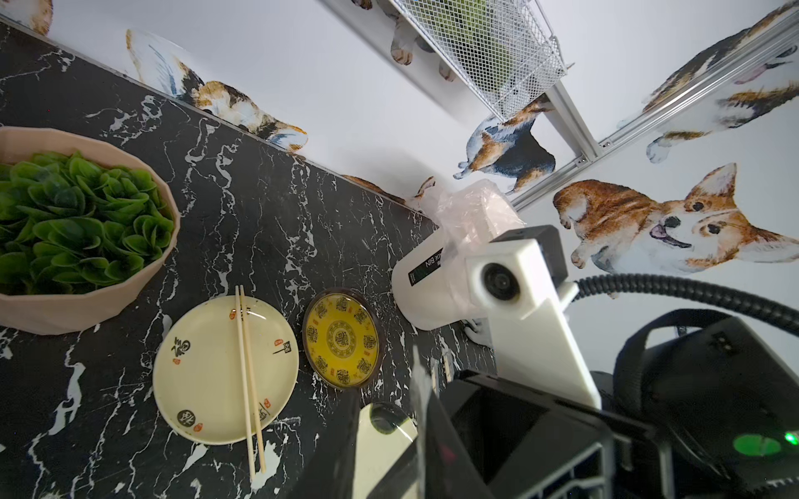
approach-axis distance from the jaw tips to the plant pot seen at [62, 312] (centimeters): 9.6
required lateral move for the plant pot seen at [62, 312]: left
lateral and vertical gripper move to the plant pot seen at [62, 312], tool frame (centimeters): left 23.7 / down 4.4
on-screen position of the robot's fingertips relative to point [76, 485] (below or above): above
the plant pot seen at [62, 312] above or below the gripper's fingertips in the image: above
